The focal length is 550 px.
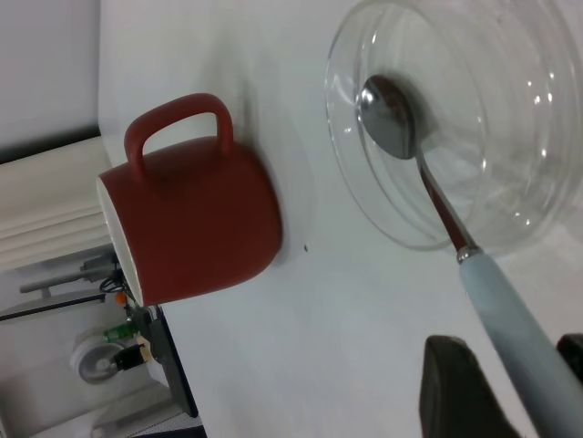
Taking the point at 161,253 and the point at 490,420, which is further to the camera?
the point at 161,253

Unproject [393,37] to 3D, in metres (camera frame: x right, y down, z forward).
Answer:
(0.035, -0.062, 0.185)

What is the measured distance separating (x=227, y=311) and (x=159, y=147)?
17.6 centimetres

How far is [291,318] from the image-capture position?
0.361 metres

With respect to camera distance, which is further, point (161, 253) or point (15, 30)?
point (15, 30)

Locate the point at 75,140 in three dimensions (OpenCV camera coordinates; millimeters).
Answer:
(-357, -142, 945)

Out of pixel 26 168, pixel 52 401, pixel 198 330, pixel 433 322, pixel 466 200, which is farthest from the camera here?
pixel 52 401

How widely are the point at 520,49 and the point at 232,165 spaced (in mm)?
187

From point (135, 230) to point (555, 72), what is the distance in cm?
21.3

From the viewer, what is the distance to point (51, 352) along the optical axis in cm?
258.3

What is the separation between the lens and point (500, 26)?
0.479 ft

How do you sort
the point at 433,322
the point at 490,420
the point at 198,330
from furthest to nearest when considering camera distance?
the point at 198,330 > the point at 433,322 > the point at 490,420

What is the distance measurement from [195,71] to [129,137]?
0.394ft

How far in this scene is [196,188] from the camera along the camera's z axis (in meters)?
0.299

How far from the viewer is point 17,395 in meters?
2.544

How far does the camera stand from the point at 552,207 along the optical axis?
14.9 centimetres

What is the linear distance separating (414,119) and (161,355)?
1.371 m

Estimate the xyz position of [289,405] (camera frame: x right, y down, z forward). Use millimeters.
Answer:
(2, 140, 431)

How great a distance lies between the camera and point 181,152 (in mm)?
311

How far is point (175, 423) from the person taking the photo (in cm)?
274.3

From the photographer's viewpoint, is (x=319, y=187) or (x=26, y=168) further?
(x=26, y=168)

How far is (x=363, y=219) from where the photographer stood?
0.786 feet

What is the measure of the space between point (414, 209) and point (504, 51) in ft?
0.229
